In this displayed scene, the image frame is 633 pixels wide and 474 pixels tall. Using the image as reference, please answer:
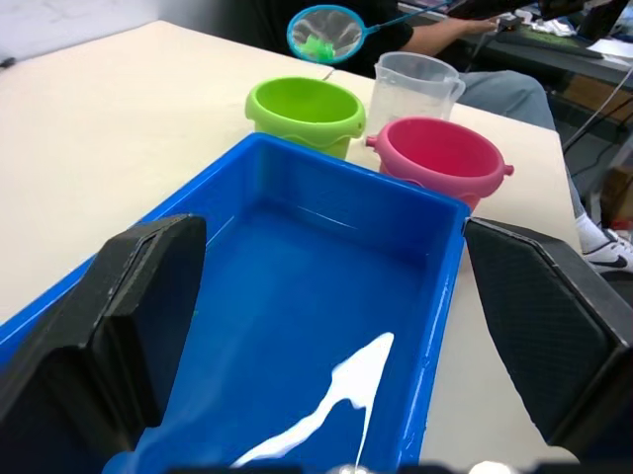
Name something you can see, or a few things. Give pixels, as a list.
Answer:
- clear cup [415,89]
- seated person [466,29]

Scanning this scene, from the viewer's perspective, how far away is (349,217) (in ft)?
1.134

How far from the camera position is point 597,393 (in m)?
0.060

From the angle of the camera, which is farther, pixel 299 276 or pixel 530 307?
pixel 299 276

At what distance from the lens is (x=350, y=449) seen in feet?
0.736

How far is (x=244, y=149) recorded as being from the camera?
32.3 centimetres

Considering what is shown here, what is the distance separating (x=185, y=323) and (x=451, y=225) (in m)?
0.256

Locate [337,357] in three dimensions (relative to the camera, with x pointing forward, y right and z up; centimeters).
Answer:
(26.8, 1.4, -8.4)

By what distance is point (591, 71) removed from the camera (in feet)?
3.129

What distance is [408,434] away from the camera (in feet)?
0.571

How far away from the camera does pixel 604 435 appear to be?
0.061 metres

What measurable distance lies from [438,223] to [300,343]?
0.145 metres

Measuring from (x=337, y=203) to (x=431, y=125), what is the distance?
0.458ft

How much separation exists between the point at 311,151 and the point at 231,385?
0.634 ft

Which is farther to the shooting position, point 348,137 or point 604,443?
point 348,137

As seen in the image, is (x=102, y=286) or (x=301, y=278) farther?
(x=301, y=278)

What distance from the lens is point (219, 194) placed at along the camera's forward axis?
310 millimetres

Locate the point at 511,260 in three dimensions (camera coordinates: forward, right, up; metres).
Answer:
(0.079, 0.040, -0.005)
